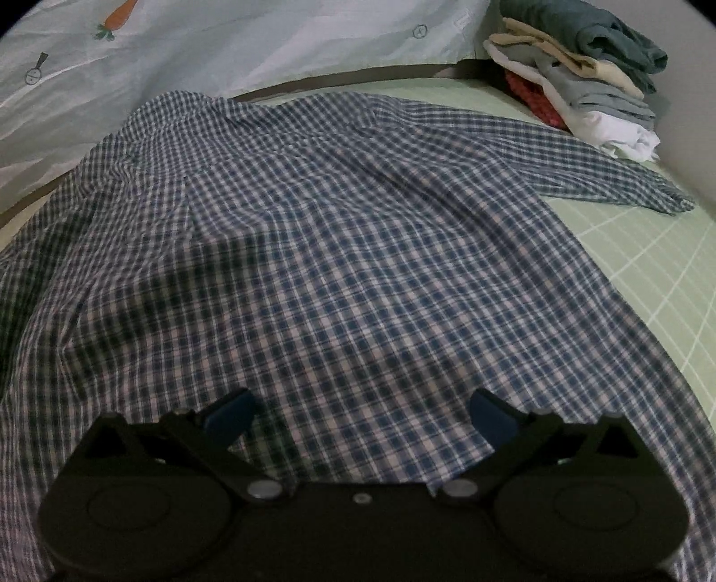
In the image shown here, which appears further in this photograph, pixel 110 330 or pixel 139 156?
pixel 139 156

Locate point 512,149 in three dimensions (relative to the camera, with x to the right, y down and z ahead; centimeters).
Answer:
(15.7, -17.9, 29.9)

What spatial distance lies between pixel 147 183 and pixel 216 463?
319 mm

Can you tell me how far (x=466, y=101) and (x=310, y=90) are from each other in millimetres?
239

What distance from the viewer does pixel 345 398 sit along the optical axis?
0.159m

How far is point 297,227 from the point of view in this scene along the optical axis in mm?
226

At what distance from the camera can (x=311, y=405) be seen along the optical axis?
15.6 centimetres

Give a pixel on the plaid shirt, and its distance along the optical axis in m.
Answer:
(340,251), 0.212 m

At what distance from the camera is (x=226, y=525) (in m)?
0.044

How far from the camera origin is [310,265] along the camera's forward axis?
0.203m

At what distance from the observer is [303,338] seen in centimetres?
17.7

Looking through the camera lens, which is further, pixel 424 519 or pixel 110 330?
pixel 110 330

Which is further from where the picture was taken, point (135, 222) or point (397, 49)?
point (397, 49)

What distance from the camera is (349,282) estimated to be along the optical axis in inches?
7.86

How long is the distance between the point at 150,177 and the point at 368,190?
22.6cm

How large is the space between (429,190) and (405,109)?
148 mm

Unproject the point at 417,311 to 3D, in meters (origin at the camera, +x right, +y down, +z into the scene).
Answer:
(0.030, -0.003, 0.190)

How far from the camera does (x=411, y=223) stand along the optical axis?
23.3cm
